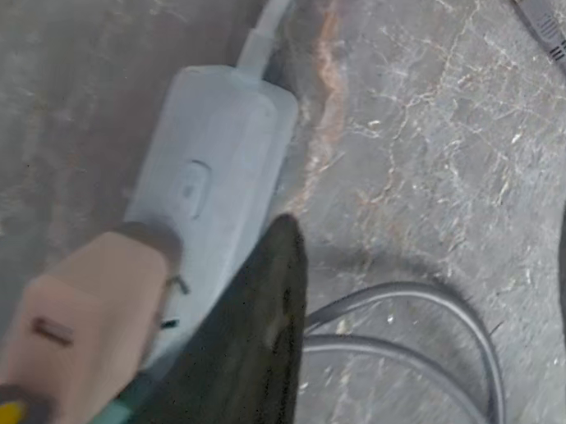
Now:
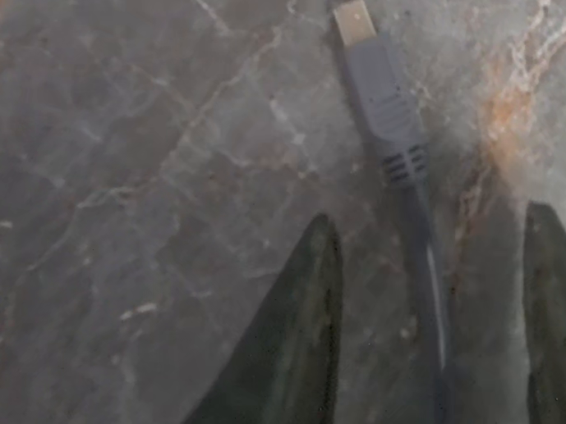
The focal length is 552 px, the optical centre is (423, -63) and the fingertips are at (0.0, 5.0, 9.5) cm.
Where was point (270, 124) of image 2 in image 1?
[487, 48]
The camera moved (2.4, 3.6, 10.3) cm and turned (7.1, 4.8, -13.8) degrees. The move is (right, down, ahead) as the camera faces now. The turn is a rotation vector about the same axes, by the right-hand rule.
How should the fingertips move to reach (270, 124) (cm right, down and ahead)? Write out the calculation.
In image 1: (487, 48)
Lens distortion: small
With the camera's turn undone = (487, 48) rotated by (-7.1, -4.8, 13.8) degrees = (405, 127)
Disparity in x = 405 - 270 = 135 px
Pixels from centre = 405 - 423 = -18 px
Depth = (focal length * move right - pixels from centre * move ahead) / disparity = (552 * 2.4 - (-18) * 10.3) / 135 = (1324.8 - (-185.4)) / 135 = 1510.2 / 135 = 11.2 cm
Right of the camera ~ -3.1 cm
Down from the camera ~ 3.5 cm
From the fingertips = (right, down, depth) - fingertips = (-3.1, 3.5, 11.2) - (0.0, 5.0, 9.5) = (-3.1, -1.5, 1.7) cm
Is that point where the fingertips would close? no
